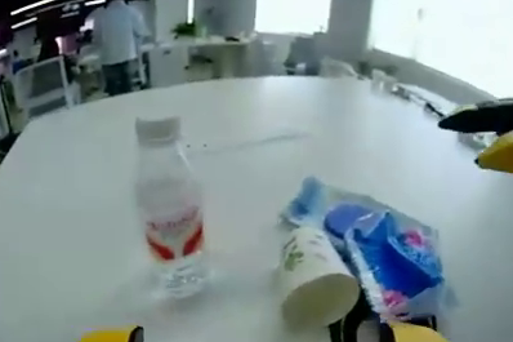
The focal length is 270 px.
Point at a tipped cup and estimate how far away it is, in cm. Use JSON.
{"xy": [316, 275], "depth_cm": 20.6}
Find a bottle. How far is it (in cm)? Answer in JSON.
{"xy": [169, 217], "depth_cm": 19.0}
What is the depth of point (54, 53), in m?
1.701
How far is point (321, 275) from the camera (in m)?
0.205
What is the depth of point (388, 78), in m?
1.181
